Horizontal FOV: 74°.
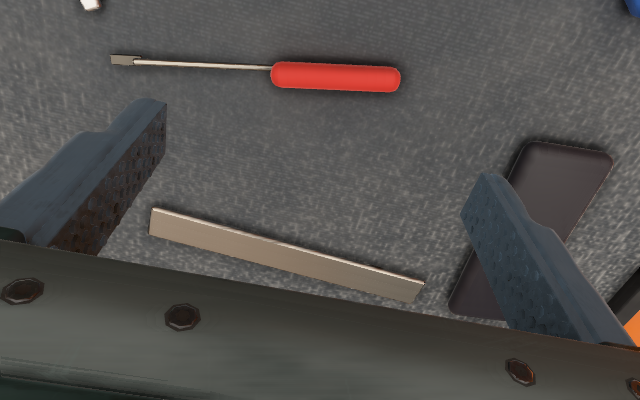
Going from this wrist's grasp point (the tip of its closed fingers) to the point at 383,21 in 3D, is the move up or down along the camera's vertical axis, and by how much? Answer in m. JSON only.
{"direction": "up", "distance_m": 0.086}

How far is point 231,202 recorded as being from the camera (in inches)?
12.08

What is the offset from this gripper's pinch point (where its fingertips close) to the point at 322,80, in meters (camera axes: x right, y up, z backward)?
(0.000, 0.054, -0.087)

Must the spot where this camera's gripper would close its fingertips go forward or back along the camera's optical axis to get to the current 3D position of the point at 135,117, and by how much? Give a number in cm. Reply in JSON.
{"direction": "back", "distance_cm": 2.7}

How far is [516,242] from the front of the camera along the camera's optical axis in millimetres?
124

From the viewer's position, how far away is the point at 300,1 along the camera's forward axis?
0.759 ft

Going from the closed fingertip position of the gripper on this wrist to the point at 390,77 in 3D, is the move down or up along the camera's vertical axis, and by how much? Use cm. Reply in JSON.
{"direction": "up", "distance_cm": 5.6}

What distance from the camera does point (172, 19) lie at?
23.7 centimetres

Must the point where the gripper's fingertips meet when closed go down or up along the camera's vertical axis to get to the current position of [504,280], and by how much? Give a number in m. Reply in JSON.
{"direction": "down", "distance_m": 0.037}

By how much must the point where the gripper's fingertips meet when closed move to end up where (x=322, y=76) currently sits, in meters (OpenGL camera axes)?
(0.000, 0.056, -0.086)

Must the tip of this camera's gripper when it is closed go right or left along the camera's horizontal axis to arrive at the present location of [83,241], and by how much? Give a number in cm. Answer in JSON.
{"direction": "left", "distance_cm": 5.5}

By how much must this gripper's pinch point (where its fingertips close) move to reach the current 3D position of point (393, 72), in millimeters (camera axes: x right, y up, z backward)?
(40, 59, -89)

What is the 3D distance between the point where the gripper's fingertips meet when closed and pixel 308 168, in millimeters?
138

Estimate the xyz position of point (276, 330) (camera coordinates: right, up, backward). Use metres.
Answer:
(-0.006, -0.018, -0.060)

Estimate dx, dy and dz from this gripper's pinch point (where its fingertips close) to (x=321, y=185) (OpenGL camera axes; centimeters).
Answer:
(-0.1, -0.3, -14.5)

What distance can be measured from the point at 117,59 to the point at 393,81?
0.525ft

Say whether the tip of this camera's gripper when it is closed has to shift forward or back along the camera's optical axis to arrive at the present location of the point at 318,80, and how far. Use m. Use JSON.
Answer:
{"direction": "forward", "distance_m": 0.087}

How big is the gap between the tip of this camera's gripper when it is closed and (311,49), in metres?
0.12
